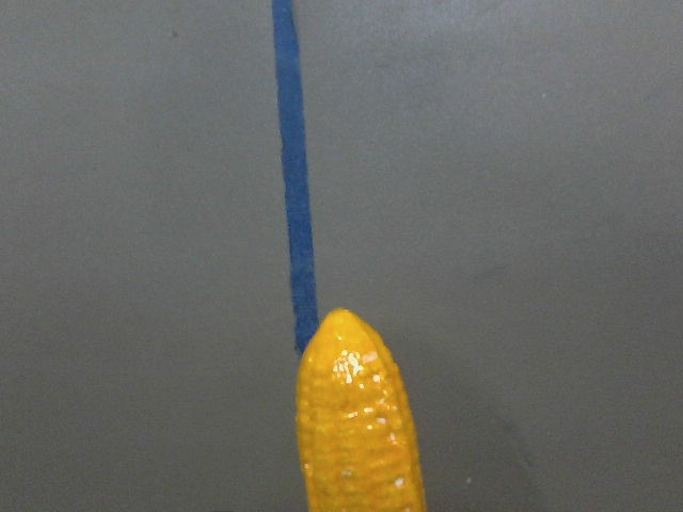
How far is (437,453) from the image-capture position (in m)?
0.185

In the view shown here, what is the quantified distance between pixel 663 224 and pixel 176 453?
8.01 inches

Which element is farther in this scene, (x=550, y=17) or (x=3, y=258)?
(x=3, y=258)

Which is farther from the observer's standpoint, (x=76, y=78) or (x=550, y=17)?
(x=76, y=78)

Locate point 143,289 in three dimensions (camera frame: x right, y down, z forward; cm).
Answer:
(-8.0, 1.4, 19.8)

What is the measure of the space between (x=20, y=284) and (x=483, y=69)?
20.4cm

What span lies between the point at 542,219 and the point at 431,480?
10.6cm

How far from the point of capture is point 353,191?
0.189 meters

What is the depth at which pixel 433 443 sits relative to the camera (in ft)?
0.608

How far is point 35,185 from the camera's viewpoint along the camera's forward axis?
0.203m

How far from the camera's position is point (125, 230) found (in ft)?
0.653

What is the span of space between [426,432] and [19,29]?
0.232 meters

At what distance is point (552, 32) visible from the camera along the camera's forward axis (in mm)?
181

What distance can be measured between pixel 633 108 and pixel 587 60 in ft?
0.079

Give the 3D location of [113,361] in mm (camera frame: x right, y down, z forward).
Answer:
(-93, 43, 200)

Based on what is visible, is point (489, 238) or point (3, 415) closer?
point (489, 238)

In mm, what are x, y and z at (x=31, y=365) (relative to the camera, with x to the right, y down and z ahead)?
(-129, 46, 203)

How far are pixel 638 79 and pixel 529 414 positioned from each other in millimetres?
128

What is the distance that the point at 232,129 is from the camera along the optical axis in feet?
0.637

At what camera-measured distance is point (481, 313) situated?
7.23 inches

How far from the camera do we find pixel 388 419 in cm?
15.4
